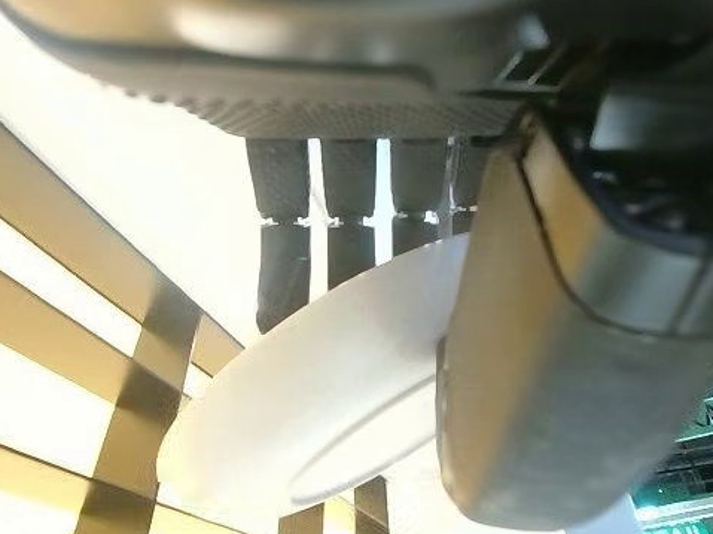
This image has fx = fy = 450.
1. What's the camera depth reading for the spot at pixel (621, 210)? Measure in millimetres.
35
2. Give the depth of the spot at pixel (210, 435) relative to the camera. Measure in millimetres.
88
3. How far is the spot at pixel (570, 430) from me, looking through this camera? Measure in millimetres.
53
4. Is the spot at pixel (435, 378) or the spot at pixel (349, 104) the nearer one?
spot at pixel (349, 104)
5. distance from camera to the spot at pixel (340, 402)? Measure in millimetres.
81
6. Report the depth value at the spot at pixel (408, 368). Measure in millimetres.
76
